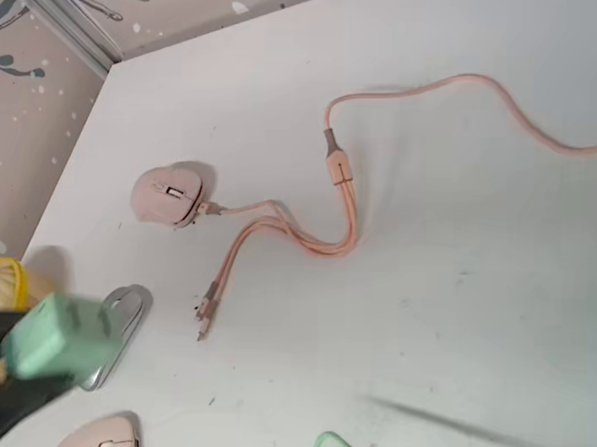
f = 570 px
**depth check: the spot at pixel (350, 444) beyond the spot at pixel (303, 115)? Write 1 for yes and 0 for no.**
0

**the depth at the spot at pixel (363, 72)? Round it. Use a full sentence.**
The estimated depth of the spot at pixel (363, 72) from the camera is 23 inches.

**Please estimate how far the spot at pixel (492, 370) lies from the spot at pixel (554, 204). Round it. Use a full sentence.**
The spot at pixel (492, 370) and the spot at pixel (554, 204) are 4 inches apart.

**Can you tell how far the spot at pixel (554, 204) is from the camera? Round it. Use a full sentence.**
The range from the camera to the spot at pixel (554, 204) is 17 inches.

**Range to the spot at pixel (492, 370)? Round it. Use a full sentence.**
The spot at pixel (492, 370) has a depth from the camera of 16 inches.

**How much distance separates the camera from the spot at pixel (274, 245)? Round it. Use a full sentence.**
The estimated depth of the spot at pixel (274, 245) from the camera is 21 inches.

